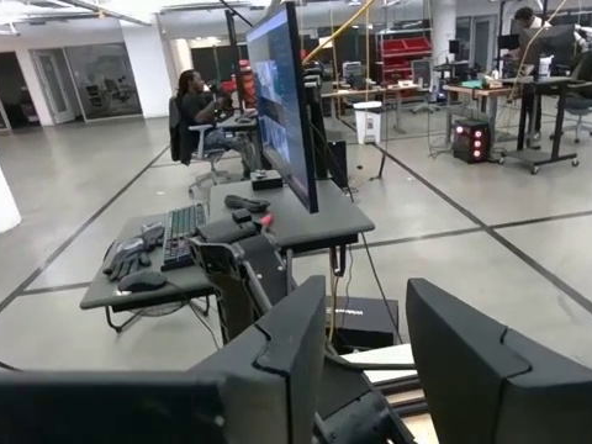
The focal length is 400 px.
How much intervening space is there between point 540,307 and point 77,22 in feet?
21.463

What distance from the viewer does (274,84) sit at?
1.021 meters

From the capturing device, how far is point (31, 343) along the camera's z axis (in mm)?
2436

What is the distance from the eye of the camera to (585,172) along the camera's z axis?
407.8 cm

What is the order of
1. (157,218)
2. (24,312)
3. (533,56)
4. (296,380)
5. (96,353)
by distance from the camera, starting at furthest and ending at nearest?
(533,56) > (24,312) > (96,353) > (157,218) > (296,380)

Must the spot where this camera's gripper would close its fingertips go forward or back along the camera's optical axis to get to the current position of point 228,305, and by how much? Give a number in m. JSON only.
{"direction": "forward", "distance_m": 0.400}

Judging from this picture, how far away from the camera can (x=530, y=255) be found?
271.0 cm

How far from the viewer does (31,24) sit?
563.0cm

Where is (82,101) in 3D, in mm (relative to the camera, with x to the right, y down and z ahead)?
(-3150, -1781, 6194)

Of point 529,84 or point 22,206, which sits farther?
point 22,206

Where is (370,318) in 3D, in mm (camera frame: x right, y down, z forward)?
(363, 467, 1905)

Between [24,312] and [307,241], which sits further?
[24,312]

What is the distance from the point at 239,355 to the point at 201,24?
6.603 meters

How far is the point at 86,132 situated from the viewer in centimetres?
650.4

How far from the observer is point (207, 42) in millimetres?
5916

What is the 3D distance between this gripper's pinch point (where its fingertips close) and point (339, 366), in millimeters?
276

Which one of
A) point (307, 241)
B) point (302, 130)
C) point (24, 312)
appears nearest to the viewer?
point (302, 130)

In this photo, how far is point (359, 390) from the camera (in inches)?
13.68

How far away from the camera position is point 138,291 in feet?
3.464

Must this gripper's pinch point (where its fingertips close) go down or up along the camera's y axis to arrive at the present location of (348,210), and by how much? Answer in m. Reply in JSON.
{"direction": "up", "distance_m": 0.055}

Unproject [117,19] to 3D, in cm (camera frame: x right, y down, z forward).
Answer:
(-246.4, -282.5, 578.2)

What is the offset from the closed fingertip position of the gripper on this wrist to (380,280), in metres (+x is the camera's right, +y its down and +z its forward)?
(0.557, 0.378, 2.569)

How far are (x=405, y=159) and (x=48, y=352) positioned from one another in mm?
4329

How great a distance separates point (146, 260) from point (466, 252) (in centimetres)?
240.4

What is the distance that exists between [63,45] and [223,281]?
6712mm

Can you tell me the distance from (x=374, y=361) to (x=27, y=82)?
677.0cm
